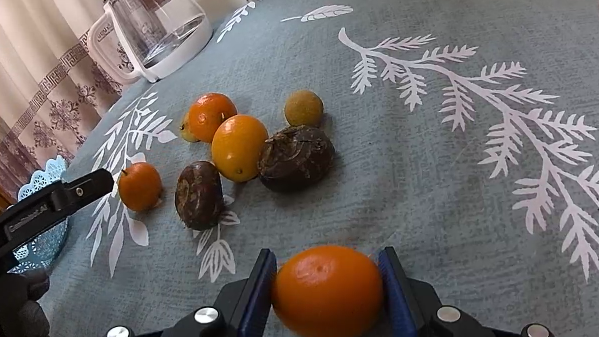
[request] Is the dark fruit at x=299, y=153 narrow enough to fit between fingers that open to 8.9 cm? Return a boolean.
[reply] true
[request] The dark fruit at x=299, y=153 doesn't move, so does the orange at x=327, y=291 have to travel farther from the camera or closer to the camera to get to it?
[reply] farther
[request] For the dark fruit at x=299, y=153 to reach the orange at x=327, y=291, which vertical direction in the image does it need to move?
[reply] down
